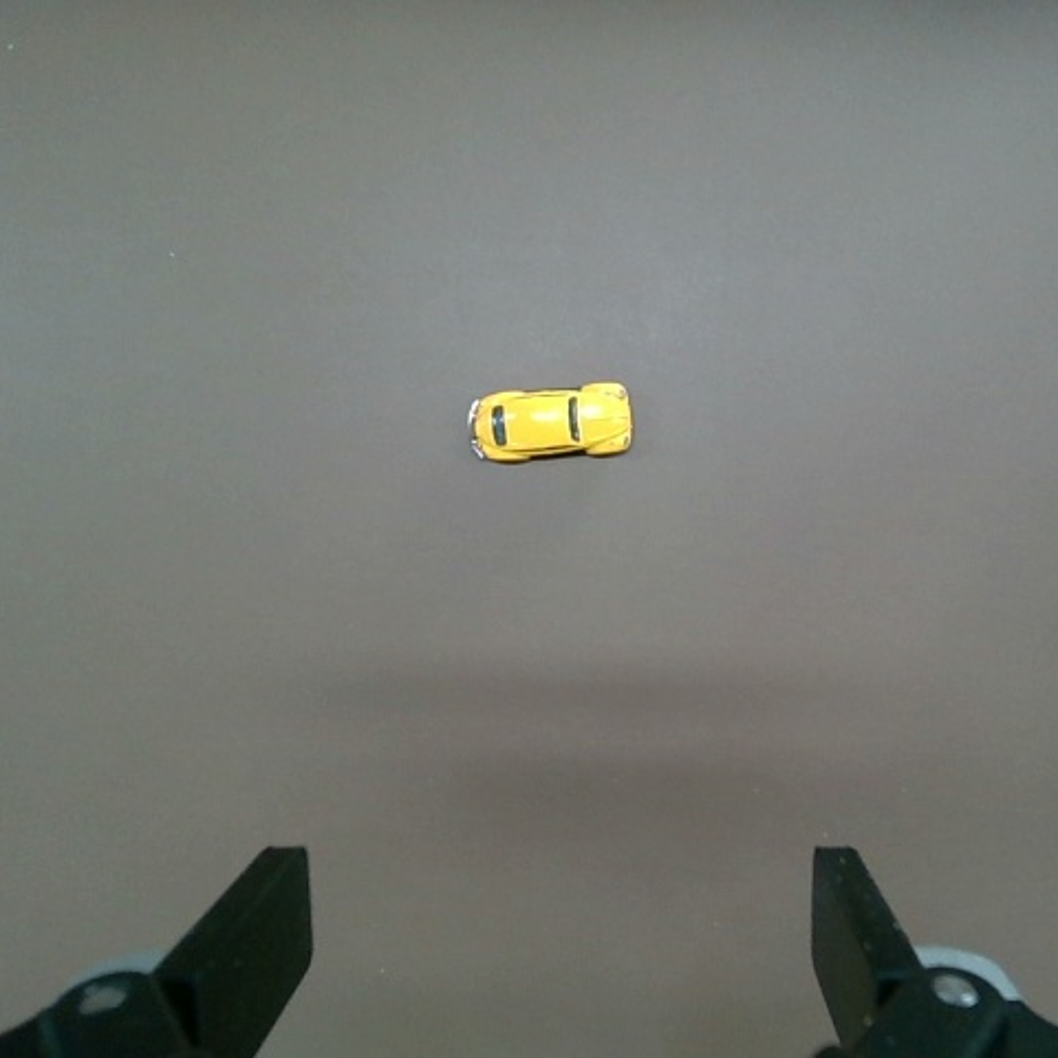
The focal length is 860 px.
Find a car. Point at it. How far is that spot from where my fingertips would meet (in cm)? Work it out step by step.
Where the fingertips would meet: at (563, 861), depth ≈ 16.4 cm
Car: at (514, 424), depth ≈ 57.3 cm
Ahead = object depth − fingertip depth = 57.3 − 16.4 = 40.9 cm
Right of the fingertips ≈ -5.9 cm
Down from the fingertips ≈ -13.9 cm
Distance = √(ahead² + right² + down²) = √(40.9² + (-5.9)² + (-13.9)²) = 43.6 cm
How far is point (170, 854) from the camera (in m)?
0.624
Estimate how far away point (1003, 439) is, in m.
0.595
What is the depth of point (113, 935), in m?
0.631
